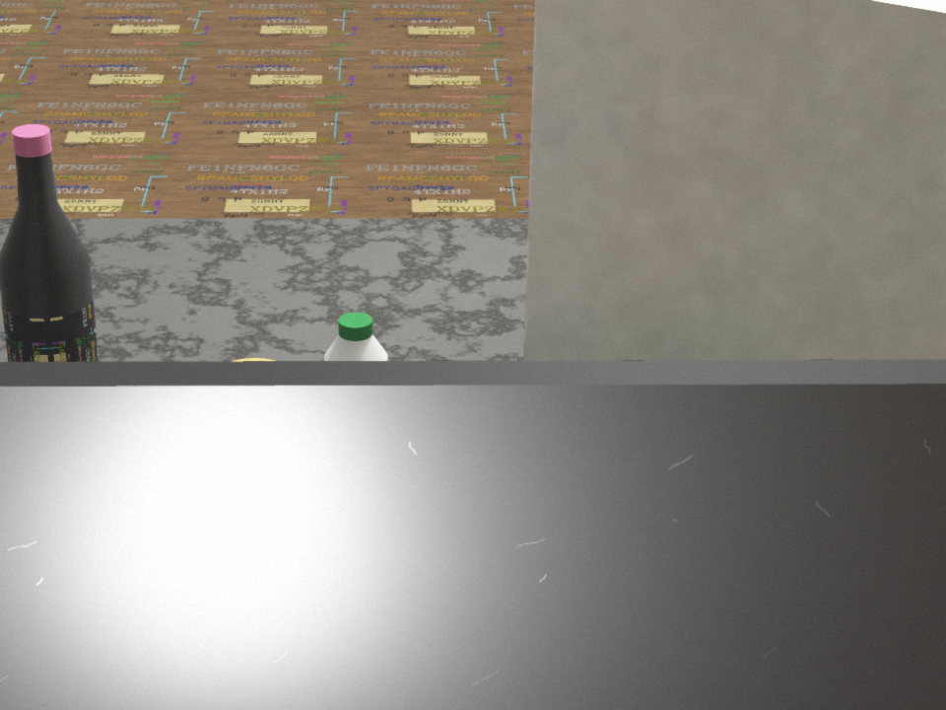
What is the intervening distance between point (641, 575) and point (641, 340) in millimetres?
820

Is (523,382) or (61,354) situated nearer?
(523,382)

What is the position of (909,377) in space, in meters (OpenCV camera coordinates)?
(0.169, 0.009, 0.732)

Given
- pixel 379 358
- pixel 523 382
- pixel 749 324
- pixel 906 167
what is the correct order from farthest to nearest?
1. pixel 379 358
2. pixel 749 324
3. pixel 906 167
4. pixel 523 382

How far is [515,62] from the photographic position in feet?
15.788

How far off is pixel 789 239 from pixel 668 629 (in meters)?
0.737

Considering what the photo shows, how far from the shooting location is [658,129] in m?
1.485

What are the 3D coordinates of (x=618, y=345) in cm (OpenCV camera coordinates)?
(12.2, -0.8, 158.8)

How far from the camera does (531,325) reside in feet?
5.331

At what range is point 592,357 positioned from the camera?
1606 mm

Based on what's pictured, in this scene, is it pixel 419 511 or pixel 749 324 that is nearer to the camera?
pixel 419 511

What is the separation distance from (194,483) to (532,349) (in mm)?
914

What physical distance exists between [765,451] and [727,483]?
2.0 centimetres

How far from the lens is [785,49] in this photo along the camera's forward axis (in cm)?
140.4

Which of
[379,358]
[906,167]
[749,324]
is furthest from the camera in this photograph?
[379,358]

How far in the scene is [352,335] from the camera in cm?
163.2

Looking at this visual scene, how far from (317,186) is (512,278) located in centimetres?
212.7

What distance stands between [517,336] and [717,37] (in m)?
0.521

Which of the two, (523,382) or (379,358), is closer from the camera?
(523,382)

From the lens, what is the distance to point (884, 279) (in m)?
1.439

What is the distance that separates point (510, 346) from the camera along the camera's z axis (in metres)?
1.859

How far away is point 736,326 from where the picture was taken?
1.522 m

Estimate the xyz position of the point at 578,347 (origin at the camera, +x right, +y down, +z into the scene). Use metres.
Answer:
(0.090, -0.006, 1.609)
